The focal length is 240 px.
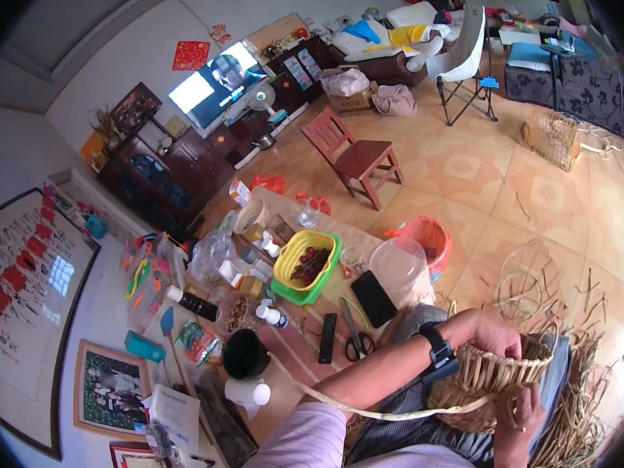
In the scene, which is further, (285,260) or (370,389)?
(285,260)

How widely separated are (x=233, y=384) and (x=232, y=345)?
133 mm

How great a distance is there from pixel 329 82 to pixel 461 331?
7.860 ft

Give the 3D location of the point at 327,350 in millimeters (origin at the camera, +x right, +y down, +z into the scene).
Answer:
(42, 308, 582)

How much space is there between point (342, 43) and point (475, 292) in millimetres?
2545

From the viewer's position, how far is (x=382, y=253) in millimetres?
685

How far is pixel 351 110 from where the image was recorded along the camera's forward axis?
85.77 inches

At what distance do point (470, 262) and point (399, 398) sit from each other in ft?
2.523

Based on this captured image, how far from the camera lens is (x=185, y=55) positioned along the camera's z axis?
2.324 meters

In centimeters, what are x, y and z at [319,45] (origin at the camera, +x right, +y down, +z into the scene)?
(12.9, -301.5, 293.4)

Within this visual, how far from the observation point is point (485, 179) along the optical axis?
1069mm

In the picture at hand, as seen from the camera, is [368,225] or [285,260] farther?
[368,225]

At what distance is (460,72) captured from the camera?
3.468 feet

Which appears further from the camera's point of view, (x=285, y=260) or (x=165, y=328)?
(x=165, y=328)

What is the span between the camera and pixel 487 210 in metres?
0.972

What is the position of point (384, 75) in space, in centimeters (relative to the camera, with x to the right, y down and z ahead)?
(69.0, -151.7, 183.9)

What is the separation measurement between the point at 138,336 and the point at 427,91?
9.277ft

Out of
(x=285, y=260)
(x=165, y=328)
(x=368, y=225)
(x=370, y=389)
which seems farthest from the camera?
(x=368, y=225)

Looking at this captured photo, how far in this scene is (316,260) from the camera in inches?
30.51

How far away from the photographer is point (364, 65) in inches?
72.63

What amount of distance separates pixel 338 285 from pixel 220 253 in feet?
1.949

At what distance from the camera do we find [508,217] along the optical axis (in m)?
0.884

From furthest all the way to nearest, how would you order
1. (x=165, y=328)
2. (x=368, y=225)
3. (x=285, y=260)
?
(x=368, y=225) > (x=165, y=328) > (x=285, y=260)
